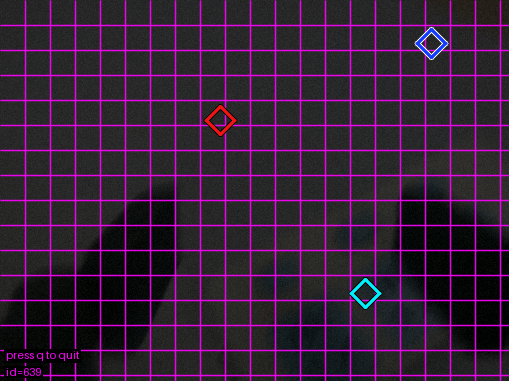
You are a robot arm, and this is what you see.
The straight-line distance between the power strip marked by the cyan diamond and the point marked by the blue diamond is 21.8 centimetres.
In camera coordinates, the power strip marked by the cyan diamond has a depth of 14.6 centimetres.
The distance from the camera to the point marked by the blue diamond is 26.6 centimetres.
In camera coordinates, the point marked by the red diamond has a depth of 23.3 centimetres.
